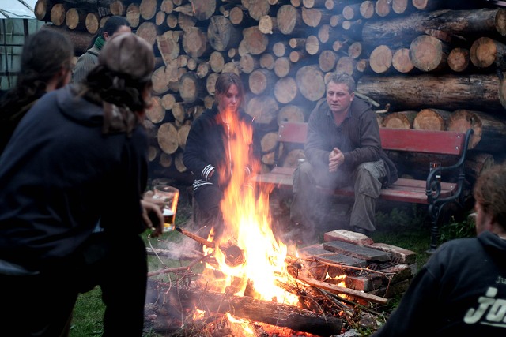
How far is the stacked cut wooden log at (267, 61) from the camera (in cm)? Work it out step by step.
Edge pixels: (268, 53), (268, 69)
Physical size ≈ 23.1 cm
Apparent size = 69 - 53 = 16 px
Focal length ≈ 600 px
Depth = focal length * physical size / apparent size = 600 * 23.1 / 16 = 866.2 cm
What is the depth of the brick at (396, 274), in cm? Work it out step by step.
Edge pixels: (382, 278), (412, 269)
Physical size ≈ 26.4 cm
Apparent size = sqrt((412 - 382)^2 + (278 - 269)^2) = 31 px
Depth = focal length * physical size / apparent size = 600 * 26.4 / 31 = 511.0 cm
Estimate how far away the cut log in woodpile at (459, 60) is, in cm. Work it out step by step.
Edge pixels: (458, 47), (458, 72)
Physical size ≈ 29.4 cm
Apparent size = 72 - 47 = 25 px
Depth = focal length * physical size / apparent size = 600 * 29.4 / 25 = 705.6 cm
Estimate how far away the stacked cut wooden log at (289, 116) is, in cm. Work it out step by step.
Edge pixels: (277, 114), (305, 114)
Physical size ≈ 38.8 cm
Apparent size = 305 - 277 = 28 px
Depth = focal length * physical size / apparent size = 600 * 38.8 / 28 = 831.4 cm
